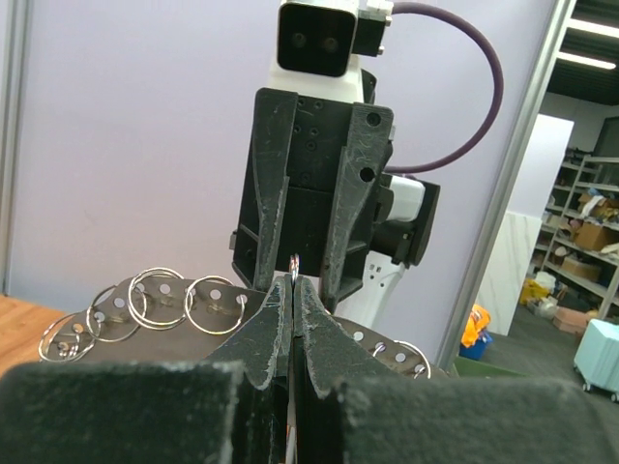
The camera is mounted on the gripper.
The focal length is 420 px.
Who's closer to the camera, the surface at (604, 42) or the surface at (494, 333)? It looks like the surface at (494, 333) is nearer.
What's the distance to the surface at (292, 124) from the camera position? Depth: 0.7 feet.
please estimate depth for the surface at (616, 363) Somewhere near 10.3 feet.
Any idea how far the surface at (95, 103) is from the surface at (494, 333)? Straight line: 13.0 feet.
Find the distance between the surface at (604, 266) and the camera. I'd estimate 16.2 feet.
